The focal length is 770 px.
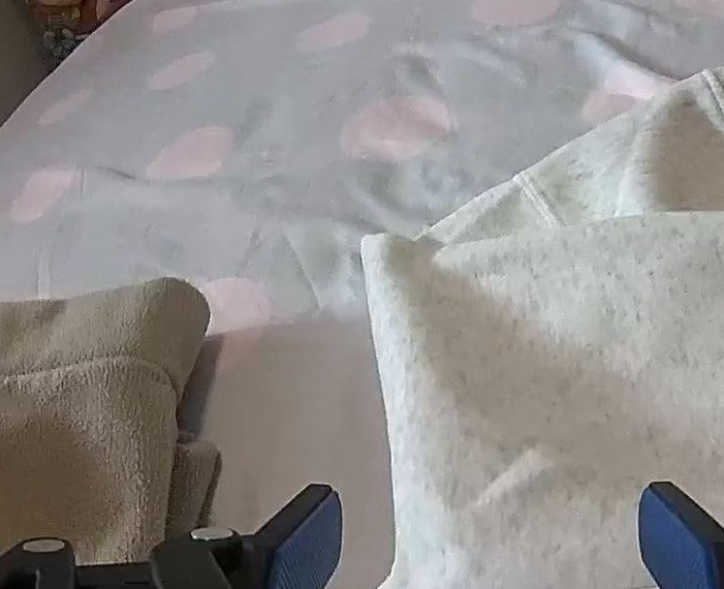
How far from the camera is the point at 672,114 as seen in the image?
1.024 feet

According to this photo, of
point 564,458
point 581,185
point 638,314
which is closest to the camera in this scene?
point 564,458

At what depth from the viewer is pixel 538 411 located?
9.65 inches

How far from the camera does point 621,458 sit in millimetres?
225

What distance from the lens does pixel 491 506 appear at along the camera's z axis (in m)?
0.211

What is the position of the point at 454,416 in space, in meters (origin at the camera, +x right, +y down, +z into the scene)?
(0.029, 0.038, 0.238)

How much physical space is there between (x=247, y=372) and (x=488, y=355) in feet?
0.398

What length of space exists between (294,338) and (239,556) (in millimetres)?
248

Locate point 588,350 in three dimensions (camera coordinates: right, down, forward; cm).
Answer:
(7.9, 2.0, 26.1)

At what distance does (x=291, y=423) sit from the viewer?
0.312 meters

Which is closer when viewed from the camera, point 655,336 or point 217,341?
point 655,336

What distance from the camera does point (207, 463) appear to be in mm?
299

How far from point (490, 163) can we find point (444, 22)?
20.2 cm

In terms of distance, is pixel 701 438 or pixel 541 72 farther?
pixel 541 72

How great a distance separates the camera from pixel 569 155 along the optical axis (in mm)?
330

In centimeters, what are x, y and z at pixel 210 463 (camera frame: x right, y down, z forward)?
(-6.2, 6.7, 30.1)

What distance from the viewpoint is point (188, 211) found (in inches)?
18.17

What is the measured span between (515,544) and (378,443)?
0.097m

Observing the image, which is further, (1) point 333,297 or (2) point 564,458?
(1) point 333,297

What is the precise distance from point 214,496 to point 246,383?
0.191 ft

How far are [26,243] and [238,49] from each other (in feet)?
0.831

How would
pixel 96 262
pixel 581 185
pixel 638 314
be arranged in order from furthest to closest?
pixel 96 262 → pixel 581 185 → pixel 638 314

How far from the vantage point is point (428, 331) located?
0.899 feet
